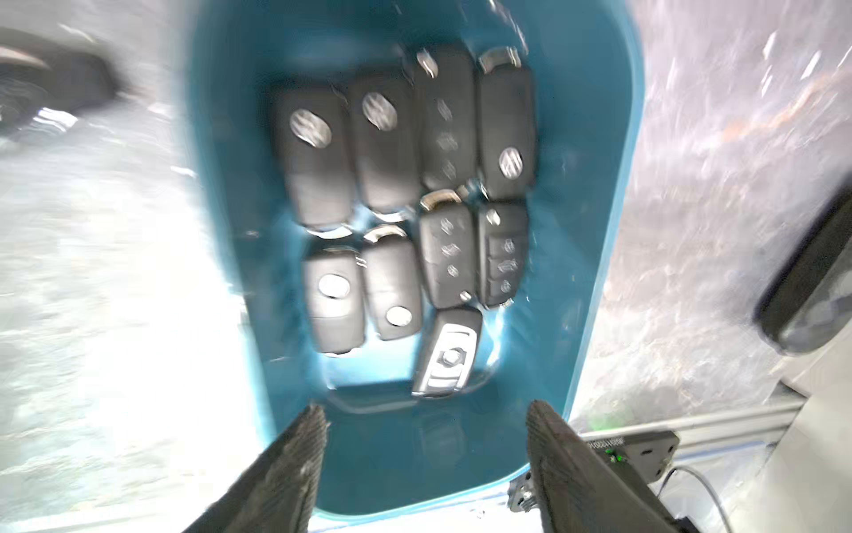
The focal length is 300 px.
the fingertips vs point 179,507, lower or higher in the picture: higher
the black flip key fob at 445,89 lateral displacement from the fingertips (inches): right 0.4
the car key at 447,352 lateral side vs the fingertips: right
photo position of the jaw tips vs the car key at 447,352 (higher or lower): lower
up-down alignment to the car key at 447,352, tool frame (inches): down 2.2
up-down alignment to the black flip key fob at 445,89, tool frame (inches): up 3.5
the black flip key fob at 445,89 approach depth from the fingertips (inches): 4.0
